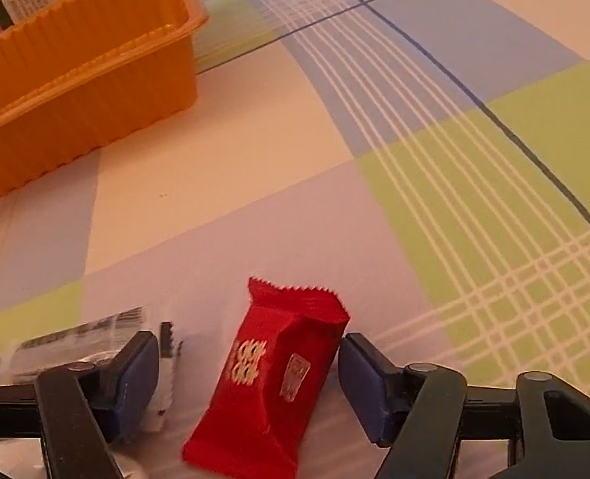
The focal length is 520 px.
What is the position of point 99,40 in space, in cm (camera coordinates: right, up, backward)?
(-17.9, 18.4, -43.6)

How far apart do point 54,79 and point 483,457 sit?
1.548 feet

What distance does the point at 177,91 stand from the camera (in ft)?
1.06

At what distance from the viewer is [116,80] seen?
11.48 inches

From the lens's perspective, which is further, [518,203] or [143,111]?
[143,111]

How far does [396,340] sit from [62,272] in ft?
0.58

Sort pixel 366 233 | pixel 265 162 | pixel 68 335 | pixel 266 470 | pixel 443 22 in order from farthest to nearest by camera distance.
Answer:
pixel 443 22 > pixel 265 162 > pixel 366 233 > pixel 68 335 > pixel 266 470

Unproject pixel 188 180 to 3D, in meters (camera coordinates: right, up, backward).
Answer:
(-0.057, 0.032, -0.279)

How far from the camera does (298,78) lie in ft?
1.06

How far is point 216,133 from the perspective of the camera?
1.002 feet

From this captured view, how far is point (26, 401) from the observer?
81 millimetres

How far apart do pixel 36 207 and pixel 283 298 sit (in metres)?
0.24

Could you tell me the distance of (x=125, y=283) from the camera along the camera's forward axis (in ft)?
0.78

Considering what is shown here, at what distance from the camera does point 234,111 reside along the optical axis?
317mm

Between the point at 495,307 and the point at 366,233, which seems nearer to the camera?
the point at 495,307

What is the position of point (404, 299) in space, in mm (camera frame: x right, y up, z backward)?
(40, -22, -186)

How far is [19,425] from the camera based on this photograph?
8.0 cm

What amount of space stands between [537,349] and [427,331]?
0.04 meters

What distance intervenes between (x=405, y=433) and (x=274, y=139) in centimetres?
22.6

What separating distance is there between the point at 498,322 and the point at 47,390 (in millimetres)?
141

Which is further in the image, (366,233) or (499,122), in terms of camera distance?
(499,122)

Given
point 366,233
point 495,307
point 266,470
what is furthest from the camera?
point 366,233

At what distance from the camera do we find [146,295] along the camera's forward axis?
227 mm
